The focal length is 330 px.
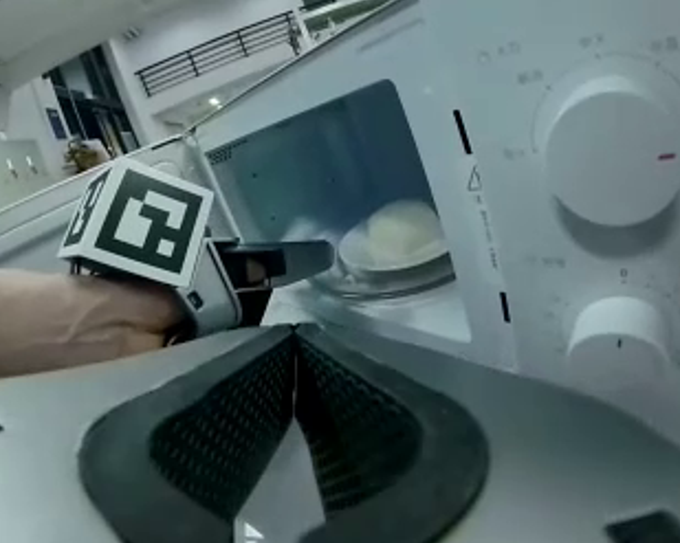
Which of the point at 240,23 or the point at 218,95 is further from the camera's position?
the point at 218,95

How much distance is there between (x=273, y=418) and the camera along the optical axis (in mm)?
109

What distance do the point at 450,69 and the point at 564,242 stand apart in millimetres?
69

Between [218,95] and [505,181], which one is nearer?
[505,181]

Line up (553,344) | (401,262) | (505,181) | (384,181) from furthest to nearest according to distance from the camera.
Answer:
(384,181)
(401,262)
(553,344)
(505,181)

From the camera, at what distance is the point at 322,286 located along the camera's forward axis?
34.5 centimetres

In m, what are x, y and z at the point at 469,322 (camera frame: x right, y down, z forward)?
(0.078, 0.033, 0.205)

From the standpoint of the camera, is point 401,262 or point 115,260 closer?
point 115,260

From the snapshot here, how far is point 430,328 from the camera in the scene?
0.247m

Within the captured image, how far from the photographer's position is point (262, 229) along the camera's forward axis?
41.0 centimetres

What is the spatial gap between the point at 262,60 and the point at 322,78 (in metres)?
4.496

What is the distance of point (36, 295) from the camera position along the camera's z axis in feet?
0.477

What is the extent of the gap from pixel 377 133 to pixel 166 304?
0.392m

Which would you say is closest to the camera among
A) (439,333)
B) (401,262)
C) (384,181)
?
(439,333)

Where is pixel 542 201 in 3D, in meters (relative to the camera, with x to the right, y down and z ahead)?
(0.067, -0.019, 0.101)

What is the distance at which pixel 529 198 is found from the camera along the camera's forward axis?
0.103 m

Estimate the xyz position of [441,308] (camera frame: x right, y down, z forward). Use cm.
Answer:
(7.5, 2.9, 25.5)

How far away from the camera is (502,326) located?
0.187 metres

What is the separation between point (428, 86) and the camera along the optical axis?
128mm

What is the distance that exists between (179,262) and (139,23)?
3.155 metres

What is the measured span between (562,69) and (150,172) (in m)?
0.202

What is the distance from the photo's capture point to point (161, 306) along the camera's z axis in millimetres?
184

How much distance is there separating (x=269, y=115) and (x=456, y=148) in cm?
14.3
